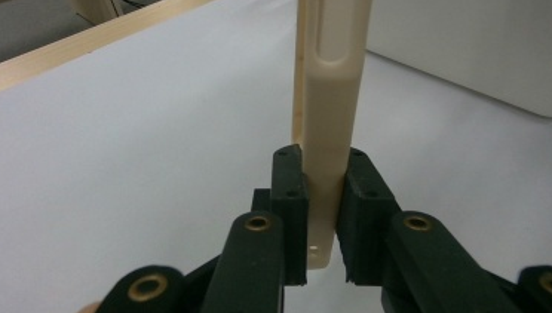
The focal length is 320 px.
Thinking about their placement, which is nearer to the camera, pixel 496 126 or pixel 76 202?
pixel 76 202

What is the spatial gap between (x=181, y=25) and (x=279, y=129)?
207 millimetres

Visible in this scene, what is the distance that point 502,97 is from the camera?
0.823 ft

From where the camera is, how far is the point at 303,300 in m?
0.17

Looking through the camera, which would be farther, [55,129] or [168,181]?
[55,129]

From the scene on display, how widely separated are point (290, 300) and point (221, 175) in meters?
0.10

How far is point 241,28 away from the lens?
0.36 m

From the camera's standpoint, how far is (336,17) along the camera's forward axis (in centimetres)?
6.4

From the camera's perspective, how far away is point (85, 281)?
18.2 cm

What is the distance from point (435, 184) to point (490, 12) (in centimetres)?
12.9

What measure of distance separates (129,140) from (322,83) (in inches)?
8.58

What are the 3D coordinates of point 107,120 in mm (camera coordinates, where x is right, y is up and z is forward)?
(-138, 29, 269)

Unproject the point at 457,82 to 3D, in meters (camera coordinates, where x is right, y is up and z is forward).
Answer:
(0.158, 0.064, 0.270)

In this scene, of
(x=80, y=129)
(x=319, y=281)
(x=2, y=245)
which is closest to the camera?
(x=319, y=281)

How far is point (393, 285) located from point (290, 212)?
0.094ft

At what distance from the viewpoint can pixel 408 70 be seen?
11.71 inches

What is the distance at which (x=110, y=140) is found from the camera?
253 millimetres

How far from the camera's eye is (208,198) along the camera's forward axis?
215 mm

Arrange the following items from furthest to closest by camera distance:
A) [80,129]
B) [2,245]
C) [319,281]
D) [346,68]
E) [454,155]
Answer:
[80,129] > [454,155] > [2,245] > [319,281] > [346,68]

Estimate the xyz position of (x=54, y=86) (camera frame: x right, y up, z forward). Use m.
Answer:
(-0.202, 0.064, 0.300)

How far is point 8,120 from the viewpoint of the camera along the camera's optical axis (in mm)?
272

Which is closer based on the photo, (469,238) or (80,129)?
(469,238)

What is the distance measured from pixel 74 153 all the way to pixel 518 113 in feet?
1.15
